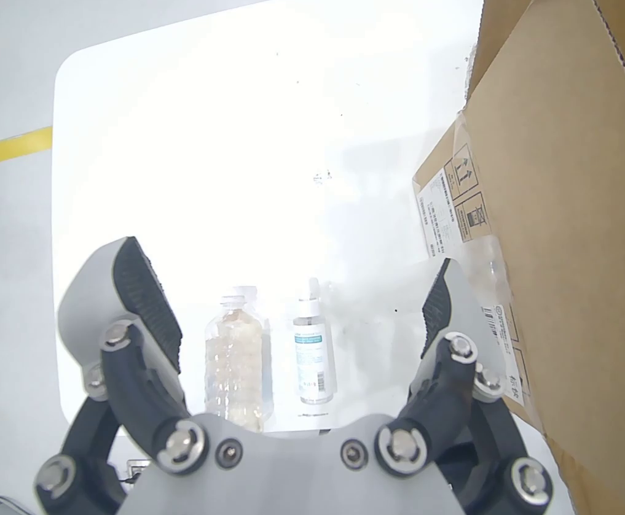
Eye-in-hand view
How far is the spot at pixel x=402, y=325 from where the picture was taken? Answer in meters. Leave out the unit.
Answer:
0.365
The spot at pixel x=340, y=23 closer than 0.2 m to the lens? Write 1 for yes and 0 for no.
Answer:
0
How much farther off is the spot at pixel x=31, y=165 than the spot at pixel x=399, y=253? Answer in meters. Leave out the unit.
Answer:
0.704
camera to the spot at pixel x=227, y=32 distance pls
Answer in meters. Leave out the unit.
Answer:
0.396
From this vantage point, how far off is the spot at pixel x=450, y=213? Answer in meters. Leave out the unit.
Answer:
0.267
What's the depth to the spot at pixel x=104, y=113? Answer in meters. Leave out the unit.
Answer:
0.404
